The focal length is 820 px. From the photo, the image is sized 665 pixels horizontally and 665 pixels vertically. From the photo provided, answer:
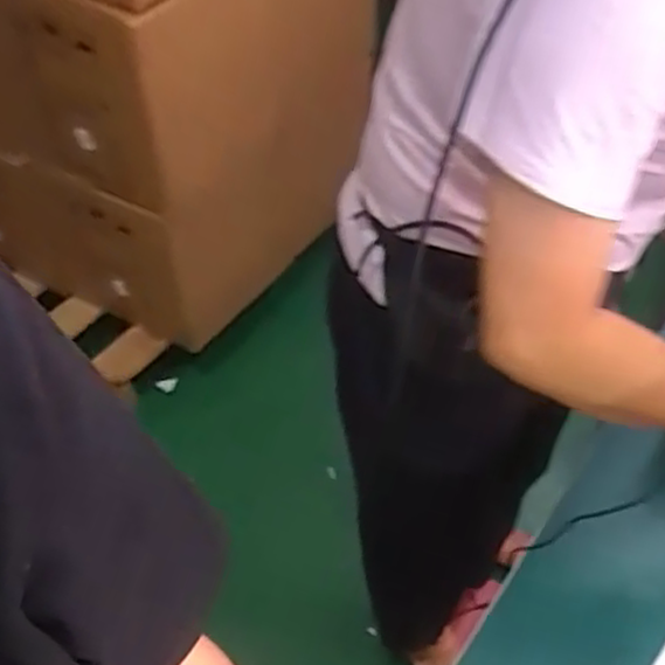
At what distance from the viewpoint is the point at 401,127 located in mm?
747

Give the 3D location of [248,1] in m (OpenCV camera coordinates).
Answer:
(-0.153, -0.616, 1.759)

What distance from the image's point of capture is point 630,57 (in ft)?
1.706

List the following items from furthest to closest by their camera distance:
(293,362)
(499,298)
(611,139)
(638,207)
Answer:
(293,362)
(638,207)
(499,298)
(611,139)

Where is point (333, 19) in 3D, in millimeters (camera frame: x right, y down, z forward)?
(12, -610, 1816)

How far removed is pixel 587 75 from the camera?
0.526m

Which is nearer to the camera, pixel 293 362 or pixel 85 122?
pixel 85 122

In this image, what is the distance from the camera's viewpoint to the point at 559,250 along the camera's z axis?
588mm

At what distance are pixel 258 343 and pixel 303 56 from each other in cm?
60.4

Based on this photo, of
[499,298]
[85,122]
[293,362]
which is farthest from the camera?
[293,362]

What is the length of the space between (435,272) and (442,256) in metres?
0.019

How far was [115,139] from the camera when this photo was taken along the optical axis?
165.2 centimetres

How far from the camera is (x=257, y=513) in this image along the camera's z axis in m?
1.712

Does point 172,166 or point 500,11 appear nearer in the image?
point 500,11

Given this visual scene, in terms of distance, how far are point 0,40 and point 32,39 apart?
81 millimetres

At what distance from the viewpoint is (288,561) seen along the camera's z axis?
5.369 ft

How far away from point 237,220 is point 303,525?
2.447 feet

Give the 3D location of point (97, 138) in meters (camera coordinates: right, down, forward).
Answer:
(-0.432, -0.344, 1.675)

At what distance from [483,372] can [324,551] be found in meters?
0.917

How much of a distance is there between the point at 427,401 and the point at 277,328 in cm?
108.8

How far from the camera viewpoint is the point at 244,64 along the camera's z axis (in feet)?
6.095

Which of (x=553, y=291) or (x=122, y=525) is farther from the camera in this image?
(x=553, y=291)

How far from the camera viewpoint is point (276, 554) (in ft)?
5.410
